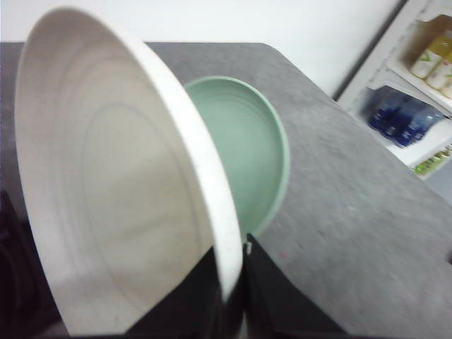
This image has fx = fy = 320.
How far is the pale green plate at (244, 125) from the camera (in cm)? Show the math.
Physical size ≈ 16.5 cm
Edges: (222, 76), (274, 214)
Size in the image = sqrt((274 - 222)^2 + (214 - 76)^2) = 147 px
Depth = focal length * physical size / size in the image = 320 * 16.5 / 147 = 35.9 cm
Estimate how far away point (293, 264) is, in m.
0.44
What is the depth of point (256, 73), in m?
0.78
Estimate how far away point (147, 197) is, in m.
0.16
